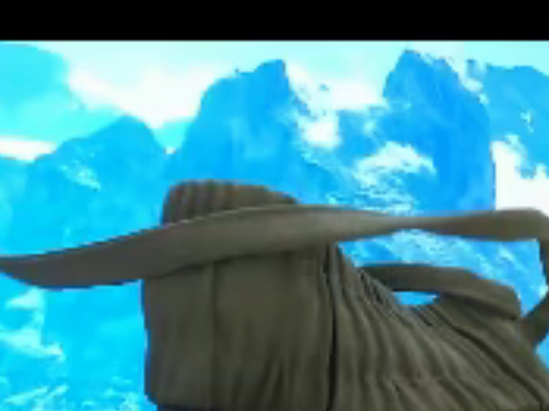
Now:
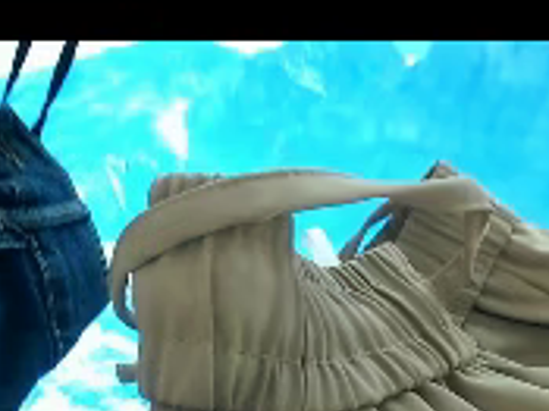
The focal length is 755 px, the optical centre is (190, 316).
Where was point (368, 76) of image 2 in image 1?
[132, 169]
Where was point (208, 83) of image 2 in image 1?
out of view
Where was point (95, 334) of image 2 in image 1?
out of view
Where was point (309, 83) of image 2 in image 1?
[82, 181]
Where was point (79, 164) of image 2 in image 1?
out of view
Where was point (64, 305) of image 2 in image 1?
out of view
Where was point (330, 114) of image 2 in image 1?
[105, 206]
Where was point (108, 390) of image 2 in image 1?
out of view
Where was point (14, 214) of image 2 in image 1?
out of view
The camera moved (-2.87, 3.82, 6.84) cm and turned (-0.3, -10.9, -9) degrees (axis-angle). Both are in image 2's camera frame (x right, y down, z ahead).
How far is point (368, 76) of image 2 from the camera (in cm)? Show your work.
In image 1: (132, 169)
Lens distortion: small
Without the rotation = (132, 169) rotated by (0.3, 10.9, 9) degrees = (300, 168)
Parallax in y = 168 − 76 = 92 px
Pixels from centre = 168 − 316 = -148 px
Depth = (focal length × move down − pixels from centre × move ahead) ÷ parallax = (755 × 3.82 − (-148) × 6.84) ÷ 92 = (2884.1 − (-1012.32)) ÷ 92 = 3896.42 ÷ 92 = 42.4 cm
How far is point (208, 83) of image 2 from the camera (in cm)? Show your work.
In image 1: out of view, so can't triangulate
Depth by eye ≈ 42.6 cm
